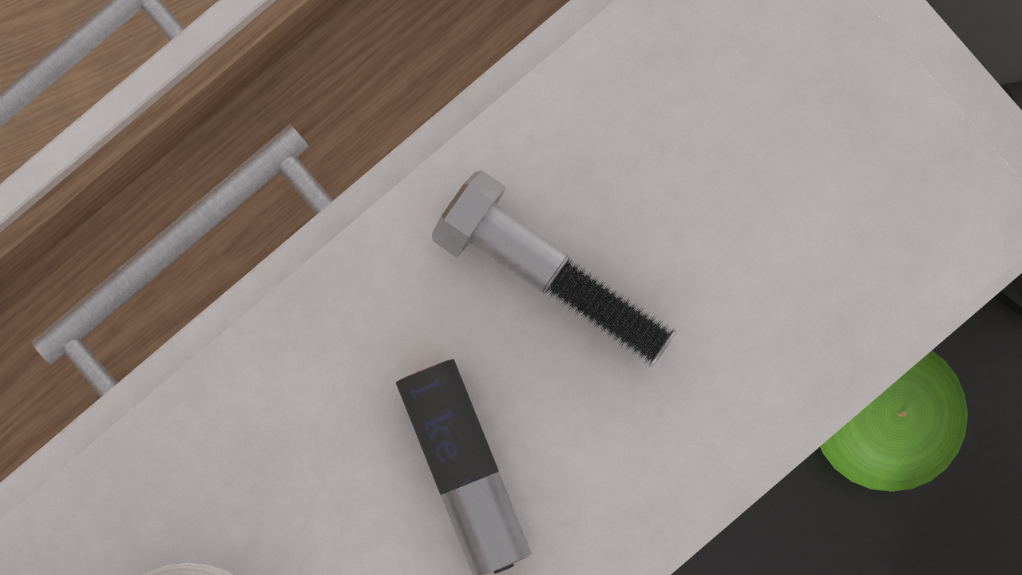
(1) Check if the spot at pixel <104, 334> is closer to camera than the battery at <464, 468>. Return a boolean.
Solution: false
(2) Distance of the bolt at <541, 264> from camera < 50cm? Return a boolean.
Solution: false
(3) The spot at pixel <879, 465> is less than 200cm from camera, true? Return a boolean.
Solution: true
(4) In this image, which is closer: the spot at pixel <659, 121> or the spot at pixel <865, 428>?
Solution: spot at pixel <659, 121>
